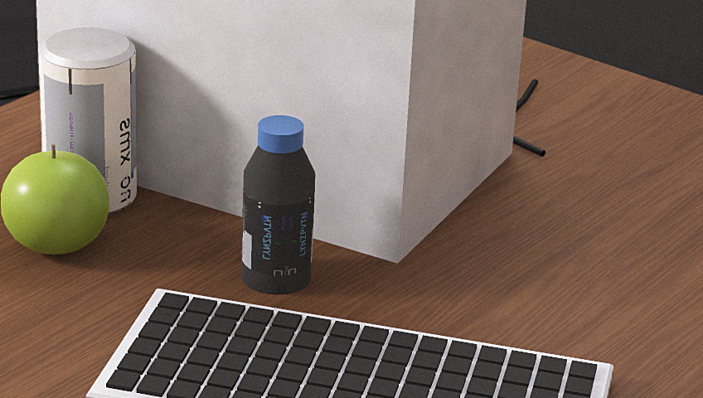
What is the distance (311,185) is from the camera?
1229mm

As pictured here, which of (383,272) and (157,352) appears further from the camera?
(383,272)

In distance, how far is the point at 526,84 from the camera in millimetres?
1572

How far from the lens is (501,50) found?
1375mm

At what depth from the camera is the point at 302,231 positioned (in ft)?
4.062

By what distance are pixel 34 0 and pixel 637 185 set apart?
156.0cm

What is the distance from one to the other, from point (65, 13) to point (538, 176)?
1.228ft

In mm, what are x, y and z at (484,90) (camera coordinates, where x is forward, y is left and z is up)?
(1365, -97, 79)

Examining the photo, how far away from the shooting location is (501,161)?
4.718 feet

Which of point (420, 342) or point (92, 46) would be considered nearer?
point (420, 342)

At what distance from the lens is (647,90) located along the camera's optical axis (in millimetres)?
1571

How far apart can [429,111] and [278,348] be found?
8.46 inches

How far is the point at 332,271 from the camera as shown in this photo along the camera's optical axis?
1.284 meters

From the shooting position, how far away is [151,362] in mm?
1149

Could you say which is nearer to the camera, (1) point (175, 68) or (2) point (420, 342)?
(2) point (420, 342)

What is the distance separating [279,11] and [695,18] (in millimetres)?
627

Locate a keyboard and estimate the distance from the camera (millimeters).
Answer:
[321,359], 1155 millimeters

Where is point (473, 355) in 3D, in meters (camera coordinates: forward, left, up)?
(1.169, -0.076, -0.098)
